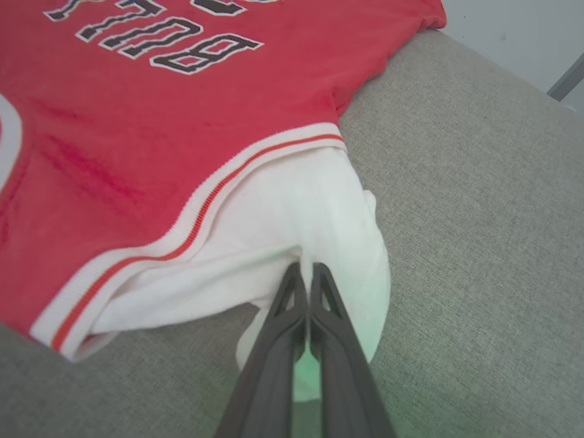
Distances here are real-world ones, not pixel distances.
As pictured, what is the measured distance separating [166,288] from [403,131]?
0.536ft

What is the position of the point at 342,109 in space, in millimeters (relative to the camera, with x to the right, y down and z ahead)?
(31, -68, 187)

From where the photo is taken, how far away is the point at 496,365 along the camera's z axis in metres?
0.135

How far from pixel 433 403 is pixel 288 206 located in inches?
4.10

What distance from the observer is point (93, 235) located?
0.120 metres

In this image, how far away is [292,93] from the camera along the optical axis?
0.171 metres

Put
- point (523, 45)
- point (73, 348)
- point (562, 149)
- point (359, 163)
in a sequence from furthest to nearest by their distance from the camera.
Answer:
point (523, 45)
point (562, 149)
point (359, 163)
point (73, 348)

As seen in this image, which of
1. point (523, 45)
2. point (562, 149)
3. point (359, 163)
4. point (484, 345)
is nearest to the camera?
point (484, 345)

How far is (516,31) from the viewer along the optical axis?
0.396m

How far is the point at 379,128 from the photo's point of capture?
7.44 inches

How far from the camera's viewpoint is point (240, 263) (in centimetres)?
11.7

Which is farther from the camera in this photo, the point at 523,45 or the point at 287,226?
the point at 523,45

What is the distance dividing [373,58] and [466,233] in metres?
0.134

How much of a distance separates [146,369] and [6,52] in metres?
0.192

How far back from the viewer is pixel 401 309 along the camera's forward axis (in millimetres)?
141

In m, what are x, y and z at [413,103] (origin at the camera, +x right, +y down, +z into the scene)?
(0.085, -0.080, 0.205)

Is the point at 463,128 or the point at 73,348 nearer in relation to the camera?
the point at 73,348

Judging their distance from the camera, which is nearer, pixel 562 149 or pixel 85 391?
pixel 85 391

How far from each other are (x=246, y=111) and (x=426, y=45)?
0.614 ft

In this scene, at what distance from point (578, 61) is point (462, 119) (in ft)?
1.248

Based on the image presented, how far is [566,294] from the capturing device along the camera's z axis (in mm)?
157

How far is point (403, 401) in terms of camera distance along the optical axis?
4.89 inches

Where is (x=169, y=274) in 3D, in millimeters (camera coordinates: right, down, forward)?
(-45, 21, 114)
